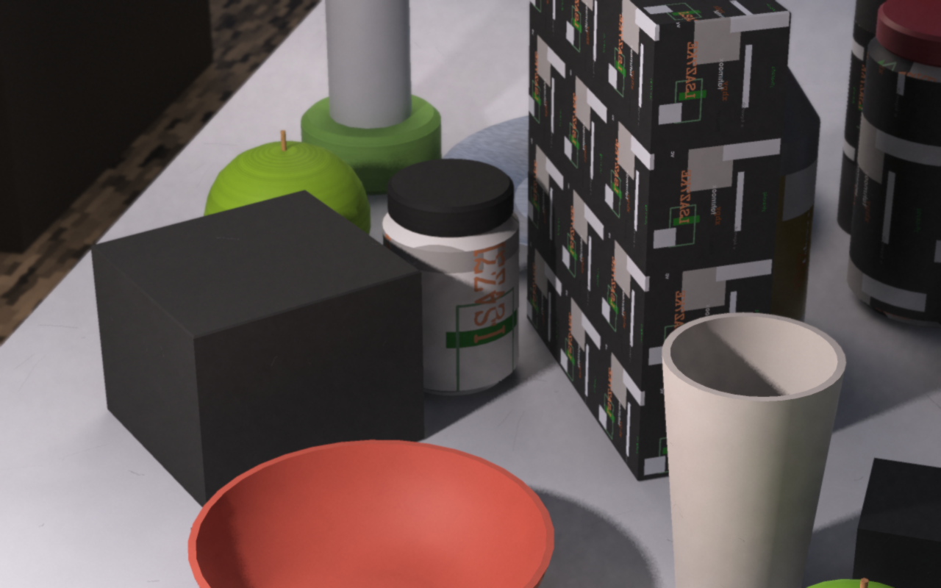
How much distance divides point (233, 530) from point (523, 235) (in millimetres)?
313

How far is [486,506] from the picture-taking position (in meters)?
0.79

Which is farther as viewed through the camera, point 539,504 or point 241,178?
point 241,178

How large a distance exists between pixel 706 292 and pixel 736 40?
0.11 m

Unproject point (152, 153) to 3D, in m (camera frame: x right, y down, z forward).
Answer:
(-0.431, -0.191, 2.707)

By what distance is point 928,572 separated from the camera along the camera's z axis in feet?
2.39

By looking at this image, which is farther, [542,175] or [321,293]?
[542,175]

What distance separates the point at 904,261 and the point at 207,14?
2125mm

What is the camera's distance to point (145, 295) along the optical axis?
0.83 metres

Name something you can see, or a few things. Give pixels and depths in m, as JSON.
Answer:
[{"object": "jar", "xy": [460, 268], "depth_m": 0.883}]

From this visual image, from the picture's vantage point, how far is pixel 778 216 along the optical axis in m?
0.91

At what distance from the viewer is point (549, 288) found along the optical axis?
0.94 m

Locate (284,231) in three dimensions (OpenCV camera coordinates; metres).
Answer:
(-0.082, -0.027, 0.880)

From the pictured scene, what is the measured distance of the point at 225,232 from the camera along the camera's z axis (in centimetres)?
88.0

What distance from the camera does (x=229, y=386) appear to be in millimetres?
814

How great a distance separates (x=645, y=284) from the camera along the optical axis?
809 millimetres

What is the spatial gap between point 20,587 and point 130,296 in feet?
0.43

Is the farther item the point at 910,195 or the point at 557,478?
the point at 910,195
